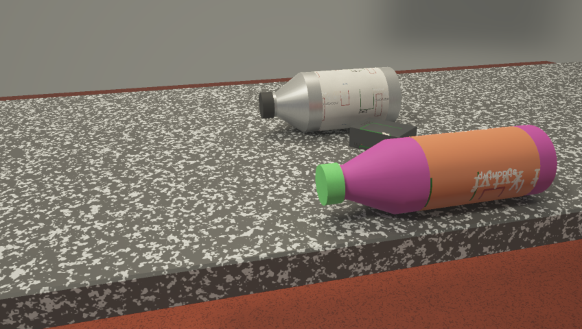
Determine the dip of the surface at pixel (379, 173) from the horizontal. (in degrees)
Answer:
58°
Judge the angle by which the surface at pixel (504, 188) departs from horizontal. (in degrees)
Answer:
75°
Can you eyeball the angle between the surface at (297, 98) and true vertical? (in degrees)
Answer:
21°
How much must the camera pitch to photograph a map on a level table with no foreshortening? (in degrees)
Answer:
67°
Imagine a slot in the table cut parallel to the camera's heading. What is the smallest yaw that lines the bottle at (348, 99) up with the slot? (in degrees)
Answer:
78°
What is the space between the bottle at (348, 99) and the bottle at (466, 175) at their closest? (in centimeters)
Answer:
14 cm
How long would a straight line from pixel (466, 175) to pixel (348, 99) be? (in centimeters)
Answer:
20 cm
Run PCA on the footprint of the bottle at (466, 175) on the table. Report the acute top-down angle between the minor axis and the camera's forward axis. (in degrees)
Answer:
14°
